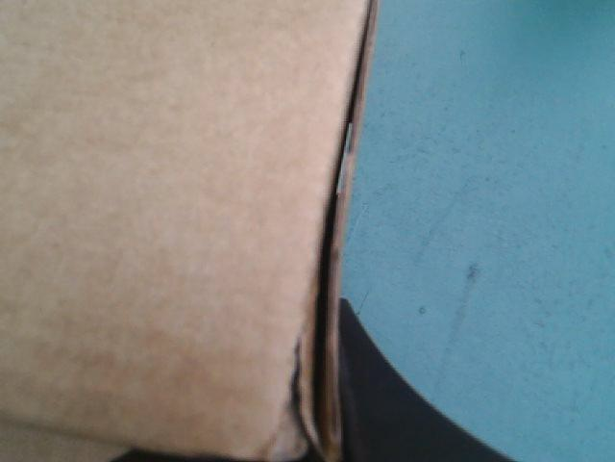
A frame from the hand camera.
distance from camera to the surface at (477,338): 0.266 m
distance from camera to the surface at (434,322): 0.268 m
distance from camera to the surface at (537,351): 0.265 m
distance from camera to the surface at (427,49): 0.317 m
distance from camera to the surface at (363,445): 0.063 m
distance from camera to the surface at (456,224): 0.285 m
